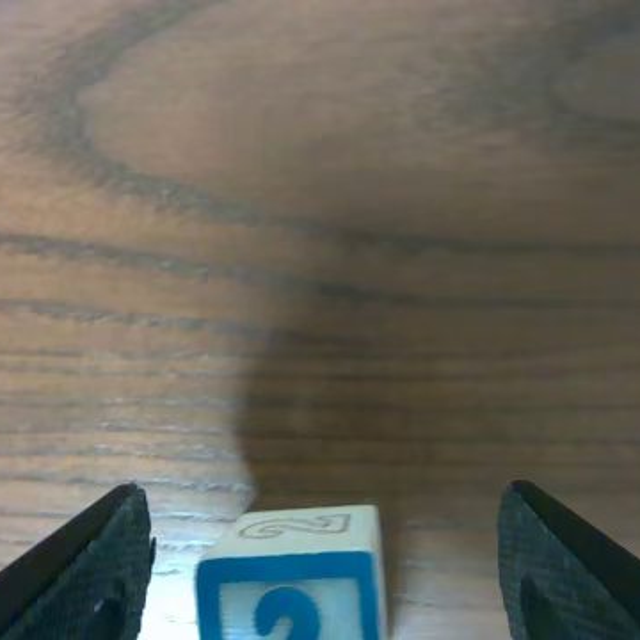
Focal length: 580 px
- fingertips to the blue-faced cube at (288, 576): 0.3 in.
